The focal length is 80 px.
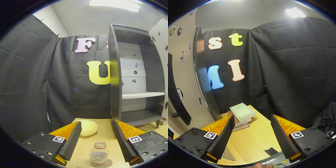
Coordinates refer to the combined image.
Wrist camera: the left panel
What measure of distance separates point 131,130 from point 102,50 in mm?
998

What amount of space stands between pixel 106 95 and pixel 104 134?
1.482ft

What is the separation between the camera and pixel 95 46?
89.5cm

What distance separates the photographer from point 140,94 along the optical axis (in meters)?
0.348

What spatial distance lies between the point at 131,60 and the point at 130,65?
7.5cm

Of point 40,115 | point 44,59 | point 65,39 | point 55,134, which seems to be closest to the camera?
point 55,134

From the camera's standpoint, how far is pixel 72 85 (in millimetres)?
827

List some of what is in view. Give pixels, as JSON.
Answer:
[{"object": "coaster", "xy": [106, 164]}, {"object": "bottle", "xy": [99, 156]}]

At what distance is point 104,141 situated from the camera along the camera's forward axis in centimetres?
33.4

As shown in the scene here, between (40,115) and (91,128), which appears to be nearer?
(91,128)

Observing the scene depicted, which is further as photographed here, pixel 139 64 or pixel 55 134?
pixel 139 64

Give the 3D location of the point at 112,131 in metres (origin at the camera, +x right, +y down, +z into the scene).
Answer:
(0.201, 0.430, 0.442)

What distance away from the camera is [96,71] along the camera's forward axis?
0.808m

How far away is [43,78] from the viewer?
807mm

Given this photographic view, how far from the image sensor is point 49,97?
2.700 ft

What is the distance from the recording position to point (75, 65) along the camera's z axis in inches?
33.90

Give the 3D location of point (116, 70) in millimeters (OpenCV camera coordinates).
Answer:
(192, -92, 411)

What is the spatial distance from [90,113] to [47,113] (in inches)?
21.43
